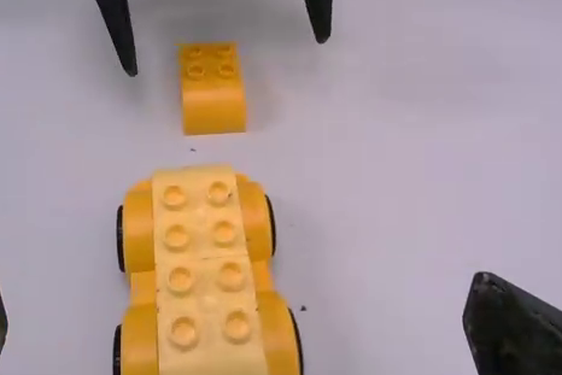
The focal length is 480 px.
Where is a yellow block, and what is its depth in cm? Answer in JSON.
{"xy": [214, 369], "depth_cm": 13.7}
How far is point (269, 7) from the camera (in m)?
0.322
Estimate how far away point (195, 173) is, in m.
0.180
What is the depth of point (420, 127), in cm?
25.7
